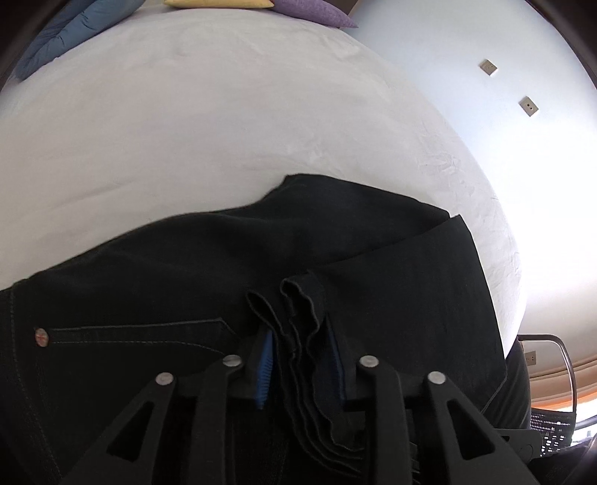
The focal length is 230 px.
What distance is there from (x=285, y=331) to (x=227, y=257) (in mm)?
55

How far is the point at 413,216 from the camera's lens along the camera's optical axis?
0.201 meters

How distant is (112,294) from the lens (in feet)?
0.335

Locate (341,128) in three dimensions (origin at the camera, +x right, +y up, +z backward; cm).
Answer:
(5.5, 15.5, -24.8)

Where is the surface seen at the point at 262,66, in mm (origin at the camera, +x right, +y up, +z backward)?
(-53, 282, -256)

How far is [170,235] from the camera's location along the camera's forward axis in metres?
0.131

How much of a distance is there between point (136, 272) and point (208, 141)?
12.9cm

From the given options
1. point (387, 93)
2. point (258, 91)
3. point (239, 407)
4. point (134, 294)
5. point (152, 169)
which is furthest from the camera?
point (387, 93)

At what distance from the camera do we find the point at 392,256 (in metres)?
0.168

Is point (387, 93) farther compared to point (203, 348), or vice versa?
point (387, 93)

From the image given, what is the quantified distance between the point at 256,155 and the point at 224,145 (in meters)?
0.032

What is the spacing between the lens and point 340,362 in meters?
0.075

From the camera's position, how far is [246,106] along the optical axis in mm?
208

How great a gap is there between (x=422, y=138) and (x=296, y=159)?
284 mm

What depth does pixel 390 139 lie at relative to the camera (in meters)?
0.281

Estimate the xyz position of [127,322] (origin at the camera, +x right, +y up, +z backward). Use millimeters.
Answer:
(-98, -40, -100)

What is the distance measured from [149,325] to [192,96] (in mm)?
234

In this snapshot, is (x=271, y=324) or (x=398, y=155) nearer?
(x=271, y=324)

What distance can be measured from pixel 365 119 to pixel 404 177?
0.350ft

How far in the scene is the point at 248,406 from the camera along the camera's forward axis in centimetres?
6.1

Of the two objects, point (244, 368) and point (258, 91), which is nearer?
point (244, 368)

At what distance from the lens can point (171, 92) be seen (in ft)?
0.597

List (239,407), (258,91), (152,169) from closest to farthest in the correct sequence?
(239,407), (152,169), (258,91)
